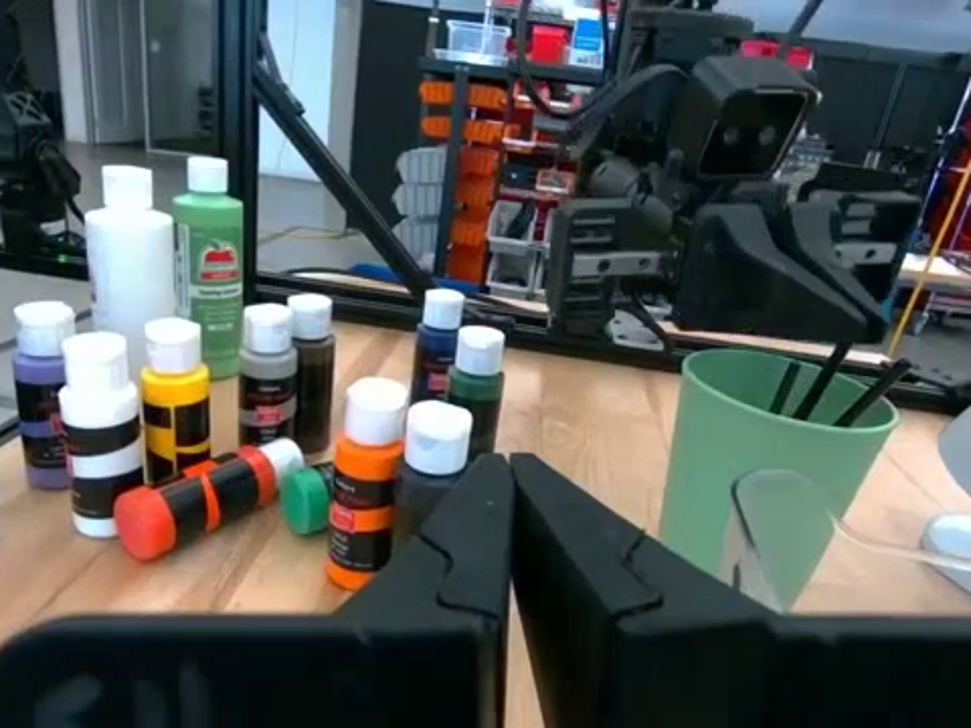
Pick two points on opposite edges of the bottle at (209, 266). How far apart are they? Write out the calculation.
Actual size ≈ 15.8 cm
Opposite edges: (207, 158), (212, 376)
Size in pixels = √((212 − 207)² + (376 − 158)²) = 218 px
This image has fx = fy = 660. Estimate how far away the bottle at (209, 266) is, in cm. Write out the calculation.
Distance from the camera = focal length × actual size ÷ size in pixels = 660 × 15.8 ÷ 218 = 47.8 cm
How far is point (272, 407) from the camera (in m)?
0.375
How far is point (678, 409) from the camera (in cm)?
29.3
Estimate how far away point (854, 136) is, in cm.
293.8
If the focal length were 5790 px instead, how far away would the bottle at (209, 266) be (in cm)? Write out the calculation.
Distance from the camera = focal length × actual size ÷ size in pixels = 5790 × 15.8 ÷ 218 = 419.6 cm
